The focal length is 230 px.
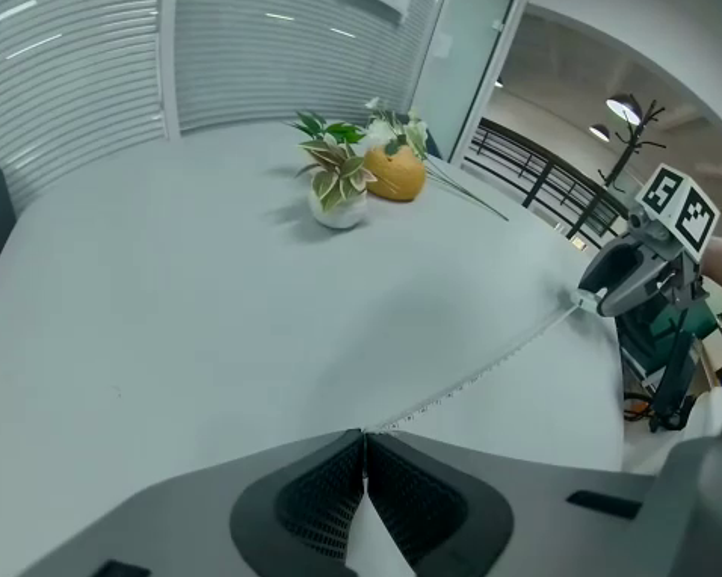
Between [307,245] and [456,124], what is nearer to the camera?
[307,245]

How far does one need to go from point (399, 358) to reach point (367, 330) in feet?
0.10

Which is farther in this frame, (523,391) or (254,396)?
(523,391)

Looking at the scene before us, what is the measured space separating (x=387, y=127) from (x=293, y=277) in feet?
1.09

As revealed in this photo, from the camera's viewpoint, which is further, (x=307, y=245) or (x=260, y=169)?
(x=260, y=169)

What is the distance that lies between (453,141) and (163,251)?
222.3cm

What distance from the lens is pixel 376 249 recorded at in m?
0.24

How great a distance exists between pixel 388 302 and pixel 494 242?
241 mm

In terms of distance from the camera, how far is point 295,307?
16.8cm

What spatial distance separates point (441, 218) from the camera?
13.10 inches

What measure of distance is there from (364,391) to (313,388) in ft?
0.10

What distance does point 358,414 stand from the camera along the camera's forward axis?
0.400 ft

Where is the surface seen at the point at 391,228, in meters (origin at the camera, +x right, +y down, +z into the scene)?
(0.037, -0.073, 0.276)

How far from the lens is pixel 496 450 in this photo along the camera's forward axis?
116 millimetres

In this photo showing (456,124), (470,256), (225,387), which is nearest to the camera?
(225,387)

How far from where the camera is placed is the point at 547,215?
5.897 ft

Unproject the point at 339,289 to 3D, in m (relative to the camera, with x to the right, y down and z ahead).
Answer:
(-0.018, 0.000, 0.189)

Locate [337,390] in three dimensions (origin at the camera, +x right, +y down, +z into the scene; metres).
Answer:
(-0.014, 0.062, 0.130)

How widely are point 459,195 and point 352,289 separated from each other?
37.6 centimetres

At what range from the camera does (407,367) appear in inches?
5.91

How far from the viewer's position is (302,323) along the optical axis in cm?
15.9

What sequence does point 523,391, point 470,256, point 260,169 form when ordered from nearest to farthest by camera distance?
point 523,391, point 470,256, point 260,169

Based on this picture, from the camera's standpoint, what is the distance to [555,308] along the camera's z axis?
0.804ft
